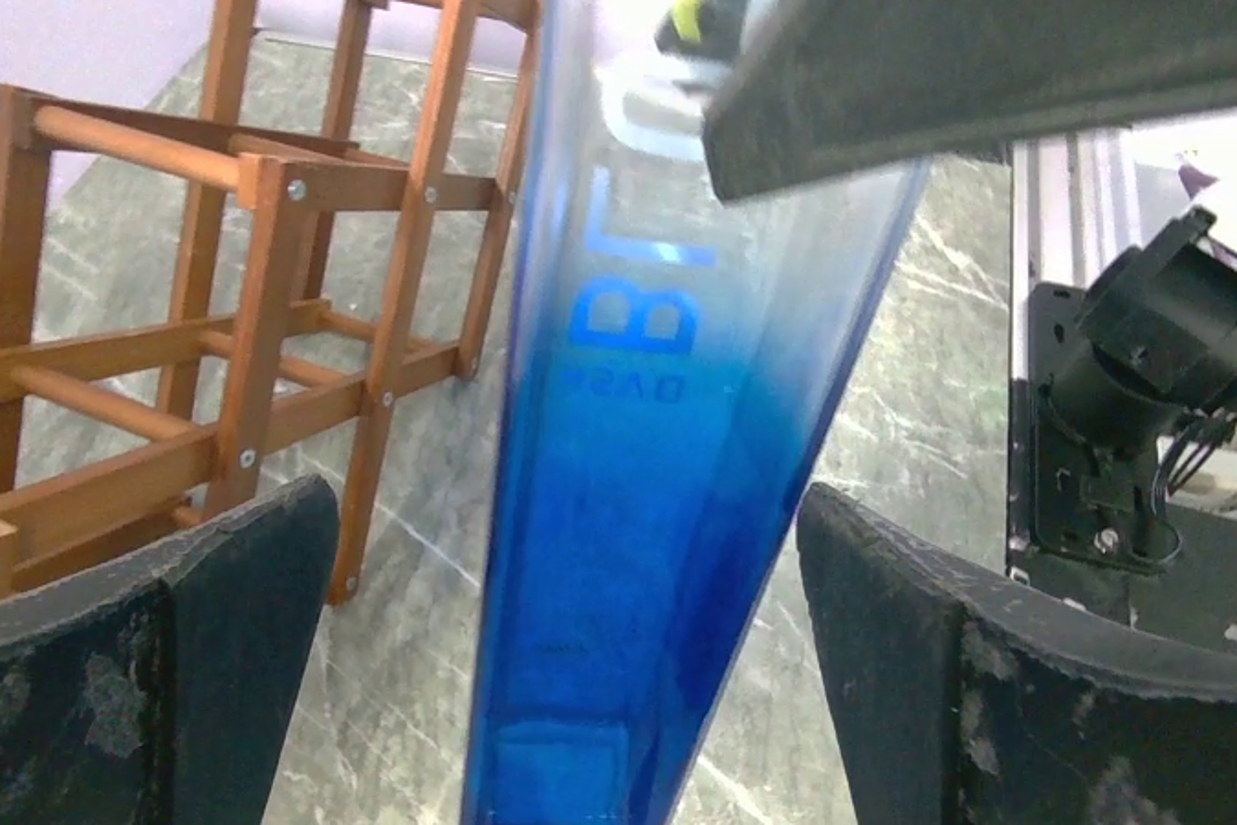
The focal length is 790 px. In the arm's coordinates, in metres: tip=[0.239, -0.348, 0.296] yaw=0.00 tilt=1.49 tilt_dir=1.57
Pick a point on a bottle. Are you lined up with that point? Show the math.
Bottle: pixel (693, 303)
Spot straight below the gripper: (564, 497)
Gap right in the picture ≈ 0.022 m
Gap up in the picture ≈ 0.014 m
Picture right, in the arm's axes = (cos(yaw), sin(yaw)) = (cos(0.00), sin(0.00)) = (1.000, 0.000)
Picture up, in the arm's axes = (-sin(yaw), cos(yaw)) = (0.000, 1.000)
Move = gap right · picture right + gap up · picture up = 0.022 · (1.000, 0.000) + 0.014 · (0.000, 1.000) = (0.022, 0.014) m
New position = tip + move = (0.239, -0.348) + (0.022, 0.014) = (0.261, -0.334) m
Distance to move = √(0.022² + 0.014²) = 0.026 m
Lined up (within 0.02 m)? 0.026 ≥ 0.02, so no
